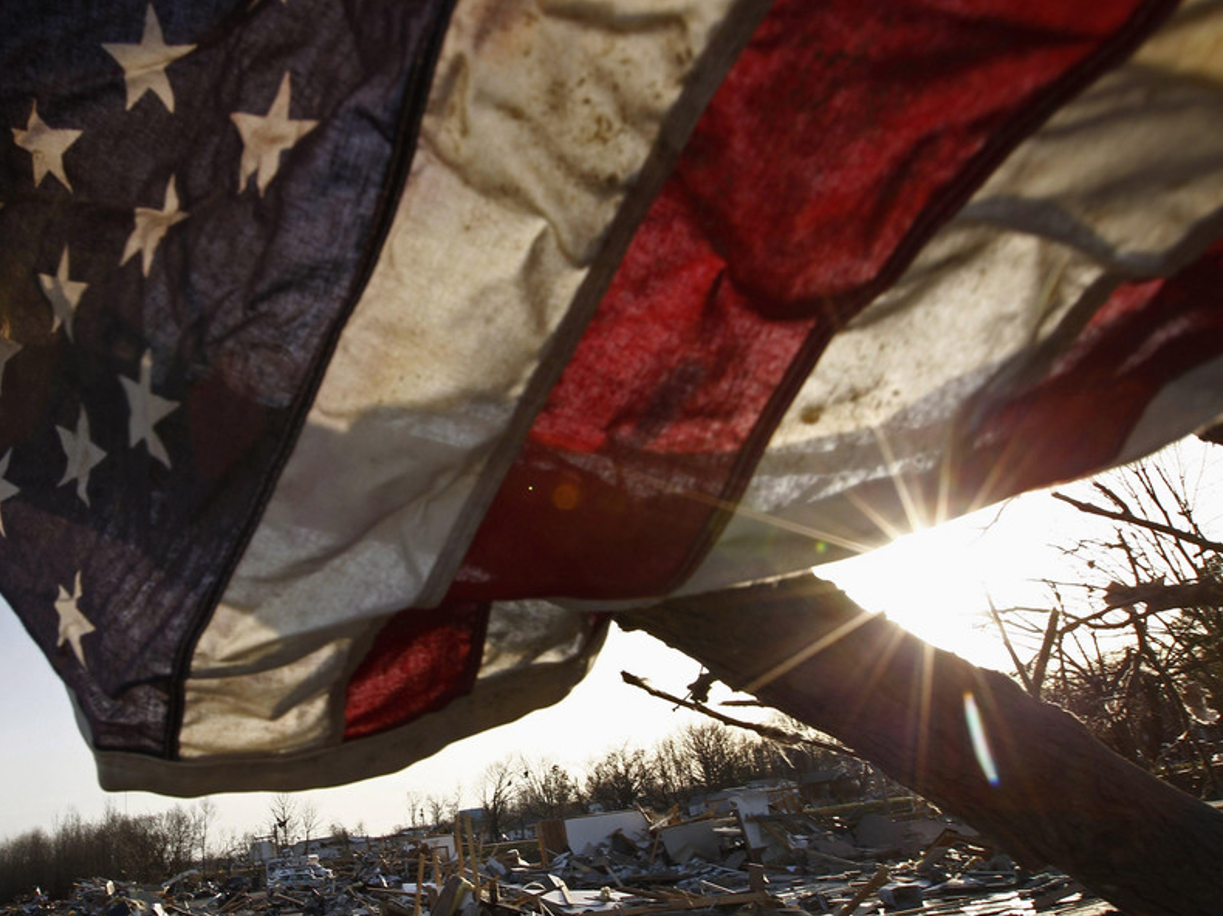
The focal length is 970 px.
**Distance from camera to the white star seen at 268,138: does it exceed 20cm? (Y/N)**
Y

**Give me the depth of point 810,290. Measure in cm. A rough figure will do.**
Approx. 39cm

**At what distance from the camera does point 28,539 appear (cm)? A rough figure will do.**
Approx. 48cm

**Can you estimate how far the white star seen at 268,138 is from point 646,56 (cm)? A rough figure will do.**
Approx. 15cm

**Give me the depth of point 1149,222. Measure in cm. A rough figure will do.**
Approx. 37cm

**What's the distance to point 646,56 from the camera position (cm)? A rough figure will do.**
Approx. 35cm

